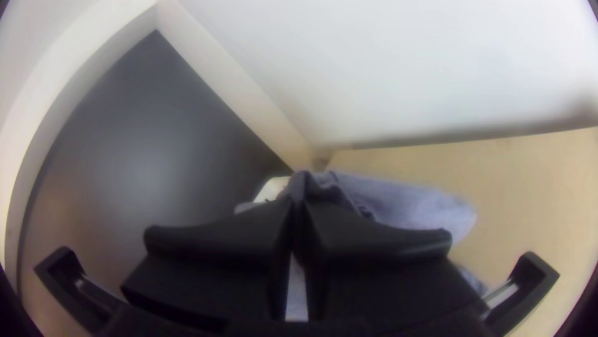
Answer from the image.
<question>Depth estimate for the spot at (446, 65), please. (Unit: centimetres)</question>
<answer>around 41.9 cm</answer>
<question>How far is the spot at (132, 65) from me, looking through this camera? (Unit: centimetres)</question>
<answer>around 111.6 cm</answer>
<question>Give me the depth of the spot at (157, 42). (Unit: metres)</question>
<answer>around 1.218 m</answer>
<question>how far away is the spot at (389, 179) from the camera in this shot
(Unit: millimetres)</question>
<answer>around 542 mm</answer>
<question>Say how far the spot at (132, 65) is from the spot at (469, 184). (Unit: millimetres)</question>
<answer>around 1862 mm</answer>
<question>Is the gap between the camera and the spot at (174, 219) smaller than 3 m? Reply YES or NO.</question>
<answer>YES</answer>
